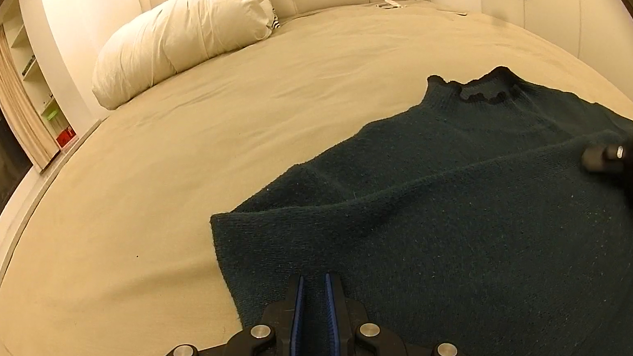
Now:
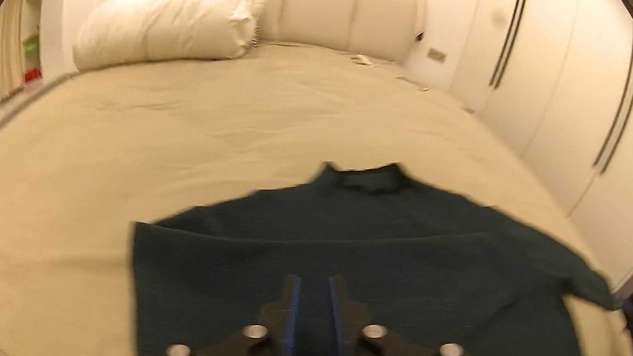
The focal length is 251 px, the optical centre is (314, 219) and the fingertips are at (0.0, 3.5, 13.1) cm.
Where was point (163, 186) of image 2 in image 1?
[238, 158]
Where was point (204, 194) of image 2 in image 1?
[300, 149]
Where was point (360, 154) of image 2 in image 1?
[453, 70]
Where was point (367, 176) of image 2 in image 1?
[477, 86]
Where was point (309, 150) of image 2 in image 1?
[399, 76]
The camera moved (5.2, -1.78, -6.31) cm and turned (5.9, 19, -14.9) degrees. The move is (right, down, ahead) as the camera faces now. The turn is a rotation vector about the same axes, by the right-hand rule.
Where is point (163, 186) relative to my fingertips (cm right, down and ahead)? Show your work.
Match in image 1: (238, 158)
Lens distortion: large, but it mostly cancels out here
With the camera's turn undone = (238, 158) rotated by (-5.9, -19, 14.9) degrees = (156, 146)
Shift in y = 146 − 186 = -40 px
Pixels from centre = 146 − 219 = -73 px
Depth = (focal length × move down − pixels from centre × move ahead) ÷ shift = (251 × (-1.78) − (-73) × (-6.31)) ÷ (-40) = (-446.78 − 460.63) ÷ (-40) = -907.41 ÷ (-40) = 22.7 cm
Right of the camera ≈ -15.7 cm
Down from the camera ≈ -3.4 cm
From the fingertips = (right, down, depth) − fingertips = (-15.7, -3.4, 22.7) − (0.0, 3.5, 13.1) = (-15.7, -6.9, 9.6) cm
Between the fingers? no
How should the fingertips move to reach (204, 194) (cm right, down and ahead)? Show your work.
Match in image 1: (300, 149)
Lens distortion: small
With the camera's turn undone = (300, 149) rotated by (-5.9, -19, 14.9) degrees = (231, 160)
Shift in y = 160 − 194 = -34 px
Pixels from centre = 160 − 219 = -59 px
Depth = (focal length × move down − pixels from centre × move ahead) ÷ shift = (251 × (-1.78) − (-59) × (-6.31)) ÷ (-34) = (-446.78 − 372.29) ÷ (-34) = -819.07 ÷ (-34) = 24.1 cm
Right of the camera ≈ -11.3 cm
Down from the camera ≈ -2.5 cm
From the fingertips = (right, down, depth) − fingertips = (-11.3, -2.5, 24.1) − (0.0, 3.5, 13.1) = (-11.3, -6.0, 11.0) cm
Between the fingers? no
